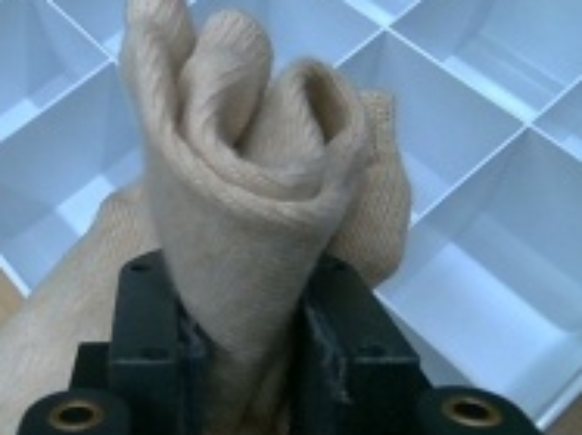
i need the depth for pixel column 350, row 153
(in cm) Round it. Leave out the unit.
=> 8
I'd like the distance from the camera to the rolled beige sock at column 256, row 206. (in cm) Round it. Leave out the unit.
=> 7
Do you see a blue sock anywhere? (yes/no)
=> no
Quick sanity check: pixel column 530, row 63 more than 25 centimeters out from the camera? (yes/no)
=> yes
